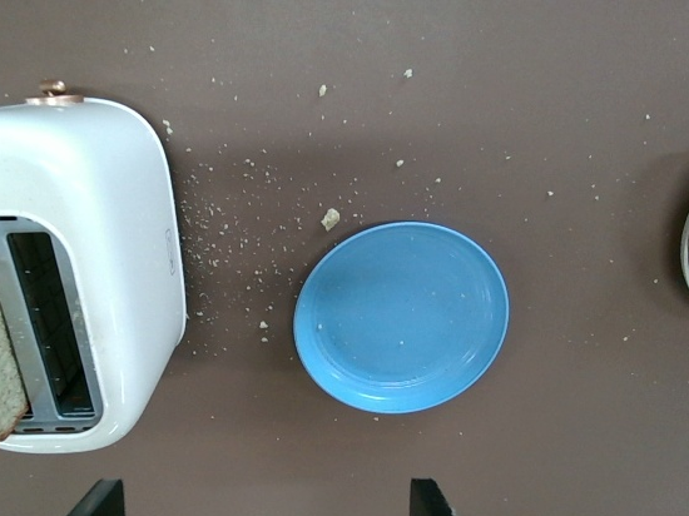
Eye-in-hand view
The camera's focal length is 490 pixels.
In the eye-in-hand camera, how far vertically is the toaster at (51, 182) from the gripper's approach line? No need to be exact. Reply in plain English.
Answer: Looking through the wrist camera, the vertical separation between the gripper's forward line and the toaster is 119 mm up.
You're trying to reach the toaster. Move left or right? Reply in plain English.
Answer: Measured against the claw, the toaster lies left.
